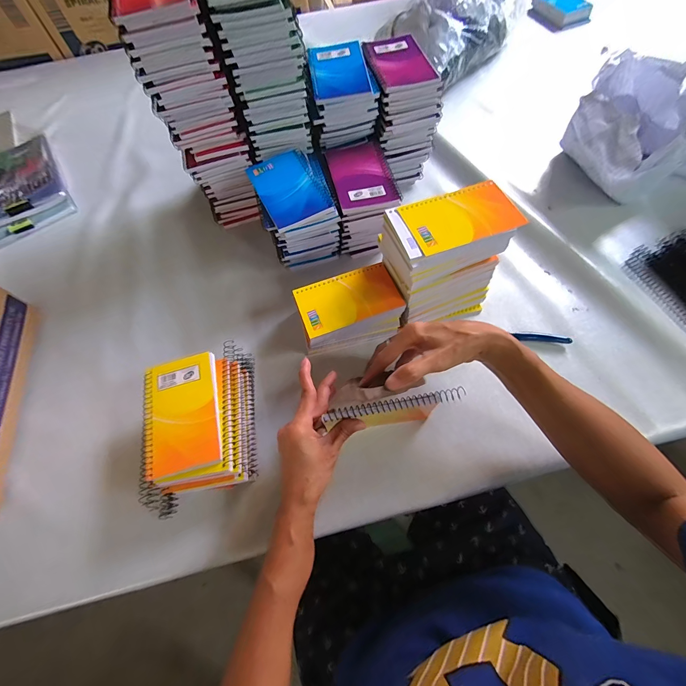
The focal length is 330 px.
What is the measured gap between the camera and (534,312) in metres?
0.484

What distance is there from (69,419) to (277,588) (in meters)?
0.355

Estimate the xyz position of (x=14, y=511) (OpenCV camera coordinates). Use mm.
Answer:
(-395, 202, 391)

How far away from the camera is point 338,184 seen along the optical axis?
455mm

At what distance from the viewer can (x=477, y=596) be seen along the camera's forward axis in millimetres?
391

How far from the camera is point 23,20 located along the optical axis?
0.837 meters

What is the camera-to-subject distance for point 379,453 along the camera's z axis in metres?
0.403

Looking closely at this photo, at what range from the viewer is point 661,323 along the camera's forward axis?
0.457 meters

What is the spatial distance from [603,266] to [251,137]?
563 millimetres

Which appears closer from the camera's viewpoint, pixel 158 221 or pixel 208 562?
pixel 208 562

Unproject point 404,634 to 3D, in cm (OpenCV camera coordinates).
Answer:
(7.1, 34.0, 38.1)

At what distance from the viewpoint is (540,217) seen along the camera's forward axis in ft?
1.830

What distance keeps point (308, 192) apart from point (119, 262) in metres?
0.359

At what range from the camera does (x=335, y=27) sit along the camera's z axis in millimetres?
903

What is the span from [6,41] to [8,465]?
1148 millimetres

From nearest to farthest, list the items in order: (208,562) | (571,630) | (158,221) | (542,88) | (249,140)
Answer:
(571,630)
(208,562)
(249,140)
(158,221)
(542,88)

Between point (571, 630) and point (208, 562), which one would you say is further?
point (208, 562)

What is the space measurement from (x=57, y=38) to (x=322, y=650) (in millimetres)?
1511

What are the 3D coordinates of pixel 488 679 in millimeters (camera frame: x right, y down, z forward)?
(119, 276, 268)

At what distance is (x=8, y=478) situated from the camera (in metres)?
0.402

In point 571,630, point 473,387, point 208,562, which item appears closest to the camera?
point 571,630

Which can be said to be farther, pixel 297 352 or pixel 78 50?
pixel 78 50

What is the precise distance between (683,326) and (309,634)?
2.251 feet
